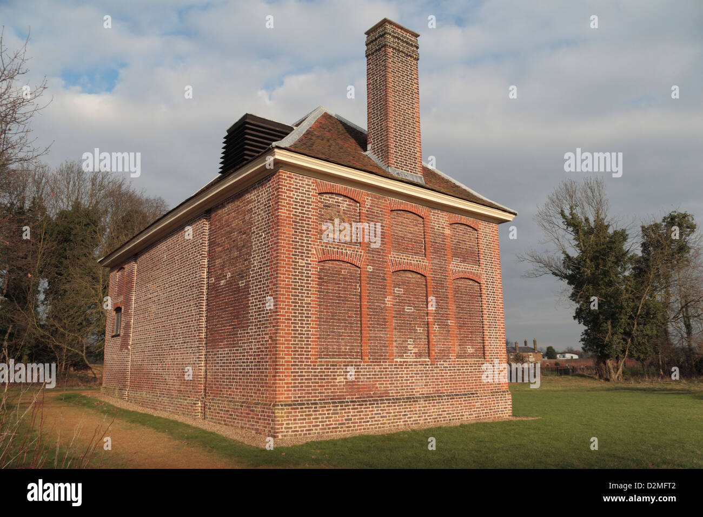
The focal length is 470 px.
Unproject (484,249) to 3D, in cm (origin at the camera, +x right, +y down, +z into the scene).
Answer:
(422, -28, 1489)

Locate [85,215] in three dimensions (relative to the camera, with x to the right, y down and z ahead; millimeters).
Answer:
(-18615, -3005, 32719)

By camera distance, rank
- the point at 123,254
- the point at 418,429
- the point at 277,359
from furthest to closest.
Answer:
the point at 123,254 > the point at 418,429 > the point at 277,359

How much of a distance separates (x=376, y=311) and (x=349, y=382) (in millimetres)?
1908

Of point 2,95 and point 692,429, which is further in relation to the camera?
point 692,429

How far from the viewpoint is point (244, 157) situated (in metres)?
13.0

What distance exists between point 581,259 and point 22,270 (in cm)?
3734

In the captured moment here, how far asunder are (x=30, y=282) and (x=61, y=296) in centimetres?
231

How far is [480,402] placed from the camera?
13633mm

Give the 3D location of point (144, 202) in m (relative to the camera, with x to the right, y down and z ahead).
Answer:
(-16.74, -4.53, 37.88)

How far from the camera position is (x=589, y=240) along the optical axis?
35.4m

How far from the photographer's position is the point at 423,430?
1115 cm

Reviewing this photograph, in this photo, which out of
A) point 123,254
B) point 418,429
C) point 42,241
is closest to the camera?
point 418,429

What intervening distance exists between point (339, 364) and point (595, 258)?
1212 inches

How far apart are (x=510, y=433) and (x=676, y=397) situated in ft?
49.6

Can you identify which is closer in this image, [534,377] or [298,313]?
[298,313]

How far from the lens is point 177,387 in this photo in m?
13.6

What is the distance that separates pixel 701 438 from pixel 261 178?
37.8ft

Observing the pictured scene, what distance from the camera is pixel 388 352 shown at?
1167 cm

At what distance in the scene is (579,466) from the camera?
7590 mm

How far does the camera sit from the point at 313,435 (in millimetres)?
9844

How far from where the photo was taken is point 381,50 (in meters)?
13.9
